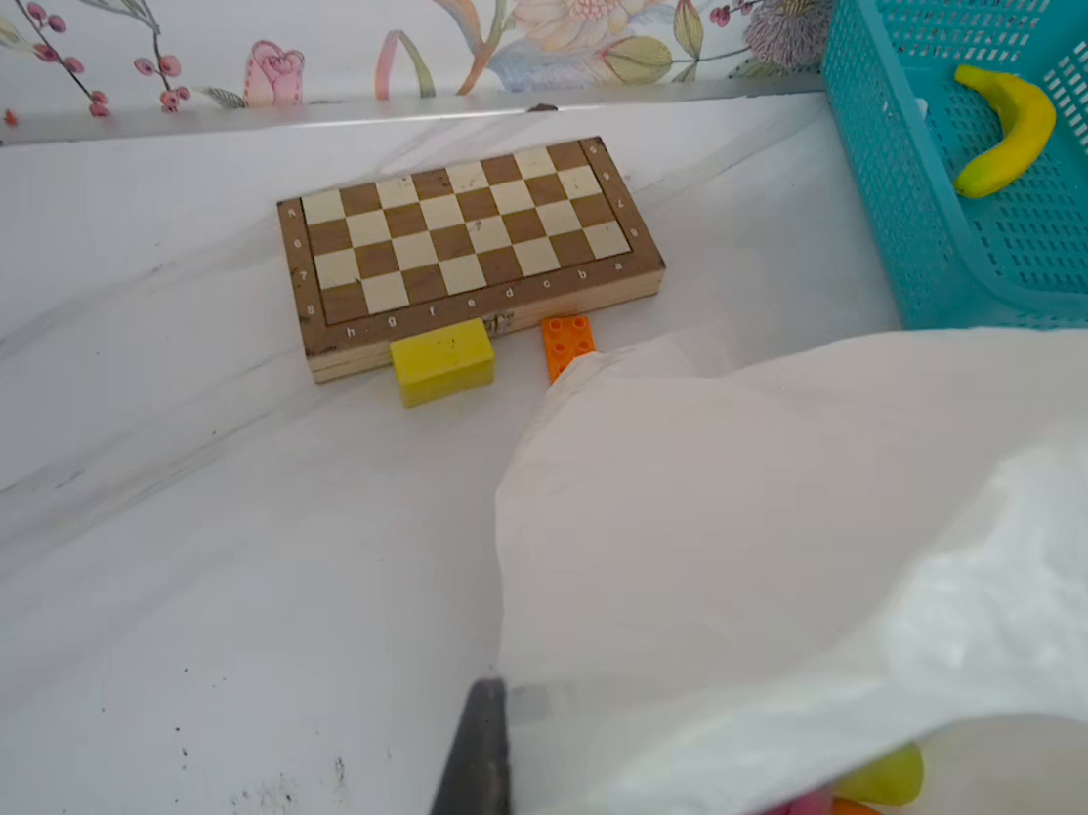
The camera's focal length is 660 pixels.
<question>If the image centre were the origin and the x-axis pointed right, would the banana's x value be negative or positive?</question>
<answer>positive</answer>
<question>Viewed in portrait after a clockwise quarter-turn, does the banana lie toward the bottom or top?</question>
<answer>bottom</answer>
<question>If each object's y is its pixel distance from the top edge of the image, which is nearer zero, the banana or the orange studded block at (x=569, y=333)?</question>
<answer>the banana</answer>
<question>If rows were numbered upward starting from the bottom edge, which of the orange studded block at (x=569, y=333) or the banana would be in a higher-numbered row?</question>
<answer>the banana</answer>
